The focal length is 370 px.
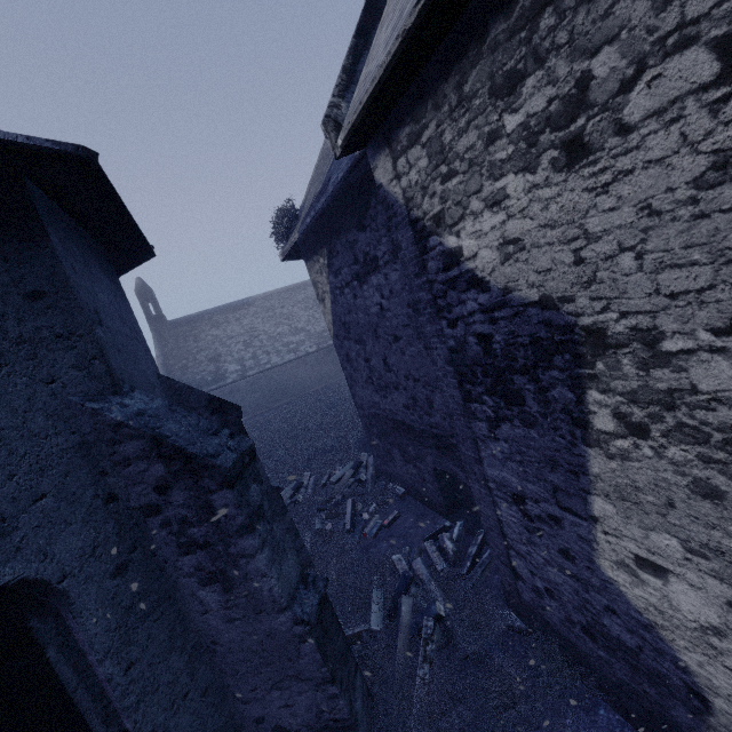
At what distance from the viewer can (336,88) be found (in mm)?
4152

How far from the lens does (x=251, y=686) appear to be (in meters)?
4.04

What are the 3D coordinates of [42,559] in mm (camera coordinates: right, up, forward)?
(-2685, -1611, 3041)

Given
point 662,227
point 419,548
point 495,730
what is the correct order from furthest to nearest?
point 419,548 > point 495,730 > point 662,227

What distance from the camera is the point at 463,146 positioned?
10.2 feet

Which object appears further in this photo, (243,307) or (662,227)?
(243,307)

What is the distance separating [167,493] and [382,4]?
5941 millimetres

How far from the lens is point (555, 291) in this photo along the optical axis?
283cm

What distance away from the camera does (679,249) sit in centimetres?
204

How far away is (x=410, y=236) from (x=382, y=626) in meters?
5.67

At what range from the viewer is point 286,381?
2909cm

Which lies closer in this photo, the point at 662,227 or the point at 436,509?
the point at 662,227

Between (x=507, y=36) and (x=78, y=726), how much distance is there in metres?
6.27

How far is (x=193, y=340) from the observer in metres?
30.1

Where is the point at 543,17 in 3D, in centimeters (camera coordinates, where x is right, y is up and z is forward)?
(108, 211, 221)

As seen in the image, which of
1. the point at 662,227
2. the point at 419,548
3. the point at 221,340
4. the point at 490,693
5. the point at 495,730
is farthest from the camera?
the point at 221,340

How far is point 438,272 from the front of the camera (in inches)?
159

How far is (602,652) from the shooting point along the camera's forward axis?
3.91 m

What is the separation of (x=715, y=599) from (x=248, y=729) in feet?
15.7

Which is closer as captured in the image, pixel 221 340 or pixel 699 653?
pixel 699 653

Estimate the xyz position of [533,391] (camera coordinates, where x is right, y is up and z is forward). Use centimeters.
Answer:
(156, -24, 342)

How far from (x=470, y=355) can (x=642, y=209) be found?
7.00ft

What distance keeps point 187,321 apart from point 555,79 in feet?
110
